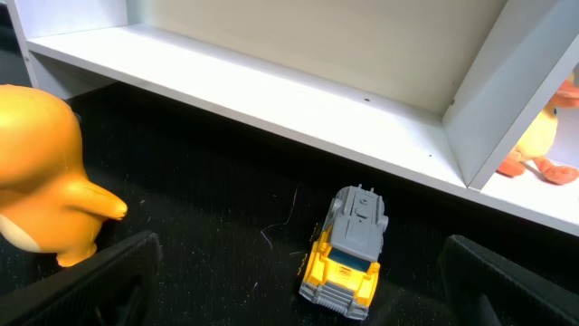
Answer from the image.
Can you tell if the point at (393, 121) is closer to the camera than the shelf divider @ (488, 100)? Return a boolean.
false
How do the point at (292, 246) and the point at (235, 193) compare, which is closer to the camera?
the point at (292, 246)
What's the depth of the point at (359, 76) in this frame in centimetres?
roughly 45.2 cm
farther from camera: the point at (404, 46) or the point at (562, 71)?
the point at (404, 46)
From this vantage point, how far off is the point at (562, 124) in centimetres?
roughly 37.5 cm
